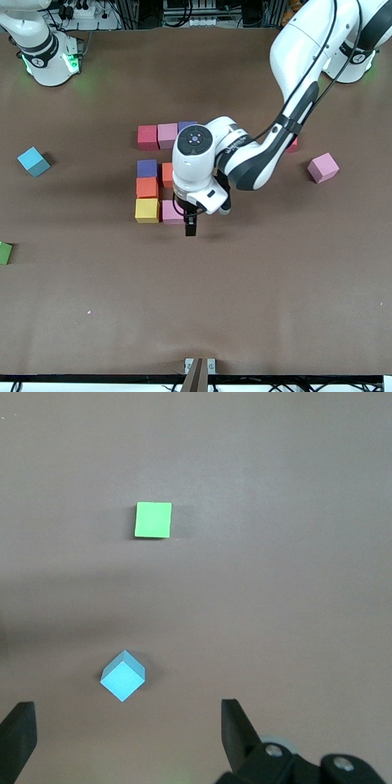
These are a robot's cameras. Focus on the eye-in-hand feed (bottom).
distance camera to the light blue block @ <123, 676> - 23.2 inches
the light blue block @ <123, 676> sideways distance from gripper - left 1.4 inches
